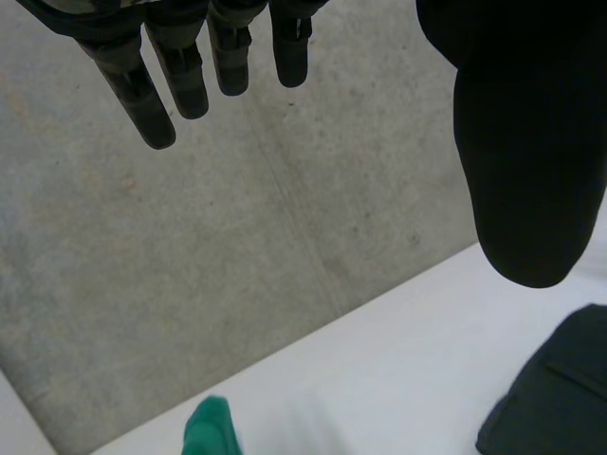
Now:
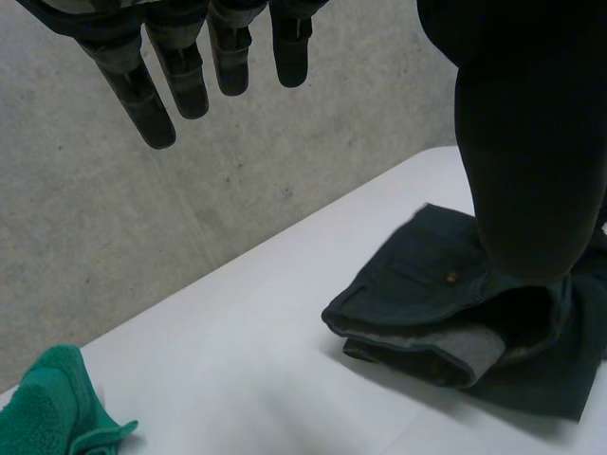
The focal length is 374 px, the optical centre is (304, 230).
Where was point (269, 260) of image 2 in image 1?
[397, 314]
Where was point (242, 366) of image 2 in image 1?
[379, 441]
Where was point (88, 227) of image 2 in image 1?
[230, 274]
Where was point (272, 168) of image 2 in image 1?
[399, 216]
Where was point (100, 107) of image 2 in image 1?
[244, 166]
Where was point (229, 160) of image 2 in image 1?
[357, 210]
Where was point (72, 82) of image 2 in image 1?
[224, 146]
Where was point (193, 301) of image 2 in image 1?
[321, 352]
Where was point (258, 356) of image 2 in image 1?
[396, 433]
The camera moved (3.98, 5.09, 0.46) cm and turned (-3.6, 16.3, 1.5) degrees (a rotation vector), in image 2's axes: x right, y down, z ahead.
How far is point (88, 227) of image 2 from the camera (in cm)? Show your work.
In image 1: (230, 274)
Lens distortion: small
Corrected for the turn = (230, 274) rotated by (3.6, -16.3, -1.5) degrees = (111, 257)
Shift in y = 257 − 227 = 30 px
Pixels from centre = 257 − 230 = 27 px
Depth = (focal length × move down − pixels from centre × move ahead) ÷ shift = (374 × 5.09 − 27 × 0.46) ÷ 30 = (1903.66 − 12.42) ÷ 30 = 1891.24 ÷ 30 = 63.0 cm
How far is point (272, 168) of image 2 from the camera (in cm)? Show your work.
In image 1: (399, 216)
Lens distortion: small
Corrected for the turn = (399, 216) rotated by (3.6, -16.3, -1.5) degrees = (290, 192)
Shift in y = 192 − 168 = 24 px
Pixels from centre = 192 − 230 = -38 px
Depth = (focal length × move down − pixels from centre × move ahead) ÷ shift = (374 × 5.09 − (-38) × 0.46) ÷ 24 = (1903.66 − (-17.48)) ÷ 24 = 1921.14 ÷ 24 = 80.0 cm
